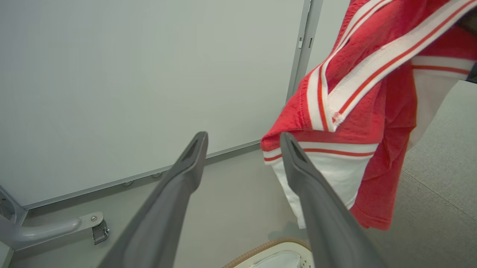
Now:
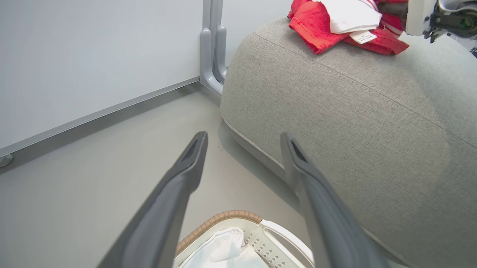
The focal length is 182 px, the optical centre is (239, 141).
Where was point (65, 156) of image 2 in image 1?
hidden
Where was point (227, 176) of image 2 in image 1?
[289, 217]
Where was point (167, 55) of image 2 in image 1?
[253, 123]
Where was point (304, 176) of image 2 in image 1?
on the gripper
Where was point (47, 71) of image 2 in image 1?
[189, 134]
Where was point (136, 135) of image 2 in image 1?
[226, 175]
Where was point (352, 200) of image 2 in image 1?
[389, 252]
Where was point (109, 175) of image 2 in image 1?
[208, 201]
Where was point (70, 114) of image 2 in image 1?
hidden
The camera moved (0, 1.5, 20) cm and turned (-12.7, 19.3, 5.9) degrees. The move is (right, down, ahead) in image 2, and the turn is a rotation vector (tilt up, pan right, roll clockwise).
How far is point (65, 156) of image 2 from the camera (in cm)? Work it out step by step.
Same point in image 1: hidden, so can't triangulate
Depth ≈ 45.0 cm
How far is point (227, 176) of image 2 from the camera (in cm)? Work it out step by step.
Same point in image 1: (289, 217)
Lens distortion: small
Corrected for the turn = (289, 217) rotated by (12.7, -19.3, -5.9) degrees = (230, 169)
Parallax in y = 169 - 176 = -7 px, too small to triangulate
Depth ≈ 50.6 cm
